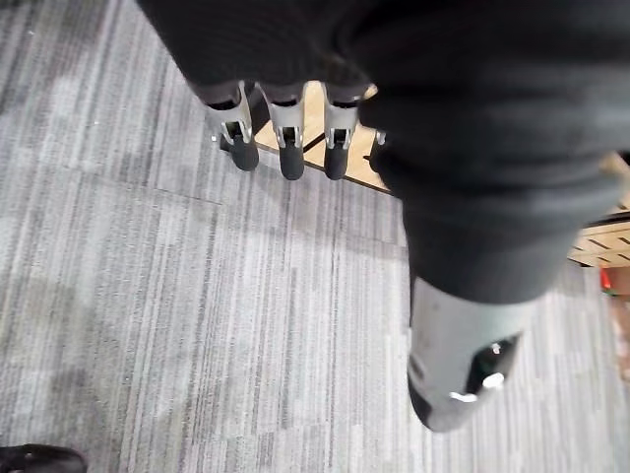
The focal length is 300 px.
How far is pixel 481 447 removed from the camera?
3.335 feet

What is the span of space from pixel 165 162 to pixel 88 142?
0.385 ft

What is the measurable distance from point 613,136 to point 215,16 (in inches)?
3.15

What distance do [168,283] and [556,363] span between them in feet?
5.44

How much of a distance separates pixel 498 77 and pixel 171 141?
0.65 meters

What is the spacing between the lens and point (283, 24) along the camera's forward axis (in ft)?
0.21

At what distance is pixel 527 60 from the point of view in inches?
1.73

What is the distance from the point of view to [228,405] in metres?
0.58

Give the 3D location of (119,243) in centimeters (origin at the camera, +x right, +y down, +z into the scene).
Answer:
(-34.7, -0.3, 50.8)

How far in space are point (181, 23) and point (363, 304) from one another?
2.612ft

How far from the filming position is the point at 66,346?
0.45 m

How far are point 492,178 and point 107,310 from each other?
0.59m

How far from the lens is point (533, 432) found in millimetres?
1205

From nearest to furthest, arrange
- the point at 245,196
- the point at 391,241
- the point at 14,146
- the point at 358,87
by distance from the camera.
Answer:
the point at 358,87 → the point at 14,146 → the point at 245,196 → the point at 391,241

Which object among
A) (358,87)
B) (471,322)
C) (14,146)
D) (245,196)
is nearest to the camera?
(471,322)

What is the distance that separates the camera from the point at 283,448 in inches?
24.88

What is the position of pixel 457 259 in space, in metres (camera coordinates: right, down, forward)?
(0.030, 0.003, 0.068)

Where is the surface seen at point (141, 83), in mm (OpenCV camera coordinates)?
(-341, -303, 559)

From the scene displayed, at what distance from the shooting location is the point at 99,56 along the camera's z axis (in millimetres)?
522

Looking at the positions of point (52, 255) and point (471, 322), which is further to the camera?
point (52, 255)

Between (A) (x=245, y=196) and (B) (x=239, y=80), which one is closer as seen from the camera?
(B) (x=239, y=80)

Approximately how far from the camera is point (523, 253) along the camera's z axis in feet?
0.20

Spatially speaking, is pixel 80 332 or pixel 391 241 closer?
pixel 80 332
